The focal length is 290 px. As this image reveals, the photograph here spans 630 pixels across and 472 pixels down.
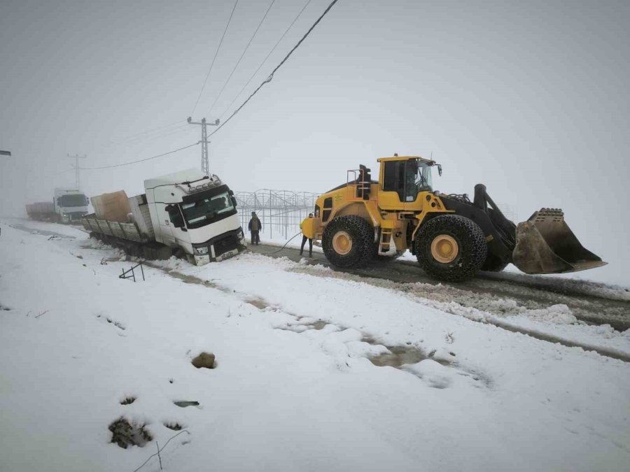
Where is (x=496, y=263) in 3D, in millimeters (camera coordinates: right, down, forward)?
(4632, 696, 7340)

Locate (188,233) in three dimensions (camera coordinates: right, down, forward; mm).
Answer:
(-4255, -94, 9695)

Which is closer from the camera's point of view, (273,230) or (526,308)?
(526,308)

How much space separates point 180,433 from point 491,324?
15.0ft

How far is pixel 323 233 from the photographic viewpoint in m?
8.73

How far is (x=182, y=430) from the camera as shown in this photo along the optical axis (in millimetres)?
2234

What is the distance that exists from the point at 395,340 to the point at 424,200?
4.40 meters

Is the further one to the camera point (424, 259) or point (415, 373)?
point (424, 259)

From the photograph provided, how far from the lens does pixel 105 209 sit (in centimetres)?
1373

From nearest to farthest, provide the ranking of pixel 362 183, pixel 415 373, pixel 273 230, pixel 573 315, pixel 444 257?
1. pixel 415 373
2. pixel 573 315
3. pixel 444 257
4. pixel 362 183
5. pixel 273 230

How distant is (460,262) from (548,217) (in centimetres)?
211

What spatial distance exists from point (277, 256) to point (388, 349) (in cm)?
733

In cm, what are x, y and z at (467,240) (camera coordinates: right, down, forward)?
(336, 11, 635)

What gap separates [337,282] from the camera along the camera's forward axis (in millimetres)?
7051

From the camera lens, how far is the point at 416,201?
7555 mm

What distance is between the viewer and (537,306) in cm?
523

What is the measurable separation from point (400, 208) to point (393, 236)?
81 centimetres

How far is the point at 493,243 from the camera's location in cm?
659

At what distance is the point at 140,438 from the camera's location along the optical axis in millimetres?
2146

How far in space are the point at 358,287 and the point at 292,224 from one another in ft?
62.7

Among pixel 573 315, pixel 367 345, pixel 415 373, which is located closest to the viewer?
pixel 415 373

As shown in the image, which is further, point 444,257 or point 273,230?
point 273,230

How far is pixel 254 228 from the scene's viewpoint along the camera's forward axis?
556 inches
